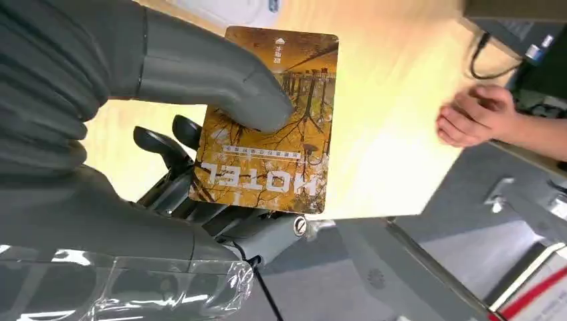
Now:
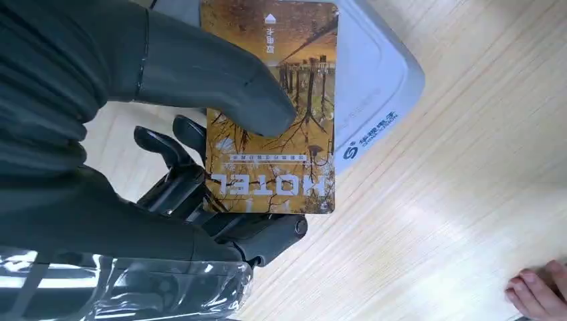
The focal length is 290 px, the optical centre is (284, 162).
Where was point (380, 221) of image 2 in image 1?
hidden
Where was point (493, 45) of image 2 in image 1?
out of view
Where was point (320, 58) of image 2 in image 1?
moved
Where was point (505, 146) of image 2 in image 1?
out of view
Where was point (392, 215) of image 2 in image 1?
hidden
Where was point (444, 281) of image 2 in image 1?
[379, 129]
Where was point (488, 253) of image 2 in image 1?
[400, 92]
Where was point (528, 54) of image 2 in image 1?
out of view
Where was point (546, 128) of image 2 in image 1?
out of view
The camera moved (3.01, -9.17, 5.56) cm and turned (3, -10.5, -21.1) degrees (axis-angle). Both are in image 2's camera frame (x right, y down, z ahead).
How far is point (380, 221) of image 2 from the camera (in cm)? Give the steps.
In image 1: hidden, so can't triangulate
Depth by eye ≈ 23.2 cm
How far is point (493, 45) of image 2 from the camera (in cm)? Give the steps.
In image 1: out of view, so can't triangulate
Depth by eye ≈ 15.8 cm
